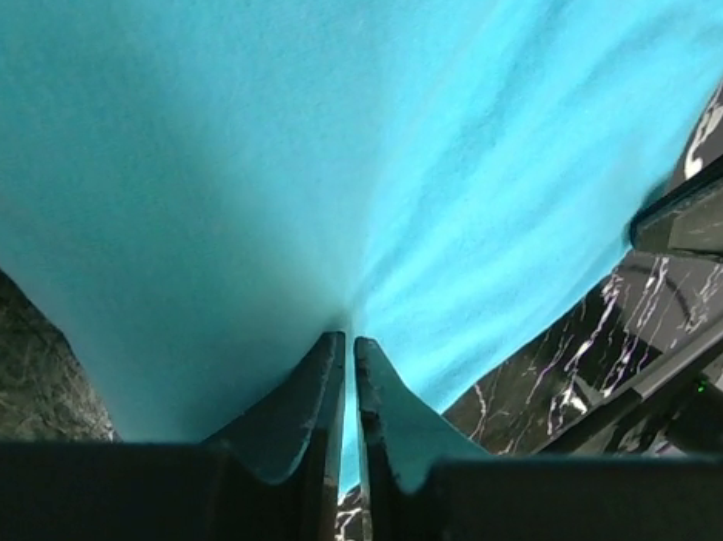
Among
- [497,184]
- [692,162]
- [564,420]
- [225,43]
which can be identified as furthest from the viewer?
[564,420]

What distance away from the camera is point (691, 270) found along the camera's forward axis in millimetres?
380

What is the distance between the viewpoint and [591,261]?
0.768ft

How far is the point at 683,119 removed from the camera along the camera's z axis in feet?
0.692

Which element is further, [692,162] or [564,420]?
[564,420]

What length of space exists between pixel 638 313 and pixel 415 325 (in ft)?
0.761

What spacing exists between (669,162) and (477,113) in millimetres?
124

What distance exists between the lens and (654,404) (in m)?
0.473

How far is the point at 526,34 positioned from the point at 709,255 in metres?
0.136

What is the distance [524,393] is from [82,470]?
0.971 feet

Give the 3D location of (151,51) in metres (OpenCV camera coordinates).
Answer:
(-0.032, -0.034, 0.092)

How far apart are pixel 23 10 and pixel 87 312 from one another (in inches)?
2.09

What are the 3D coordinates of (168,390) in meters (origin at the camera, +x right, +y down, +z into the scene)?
(-0.042, 0.026, 0.130)

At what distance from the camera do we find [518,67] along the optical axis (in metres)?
0.147

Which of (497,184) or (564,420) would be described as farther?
(564,420)

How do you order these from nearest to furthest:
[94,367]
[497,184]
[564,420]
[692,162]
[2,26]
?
[2,26] < [94,367] < [497,184] < [692,162] < [564,420]

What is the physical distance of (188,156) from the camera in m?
0.106

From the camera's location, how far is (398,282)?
163 millimetres

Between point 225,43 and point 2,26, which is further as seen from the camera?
point 225,43

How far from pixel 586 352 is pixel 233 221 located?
0.267 metres

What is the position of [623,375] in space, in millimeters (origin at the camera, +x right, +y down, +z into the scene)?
(177, 71, 405)

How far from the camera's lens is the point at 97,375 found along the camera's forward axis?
0.124 metres

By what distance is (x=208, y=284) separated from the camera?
0.402ft
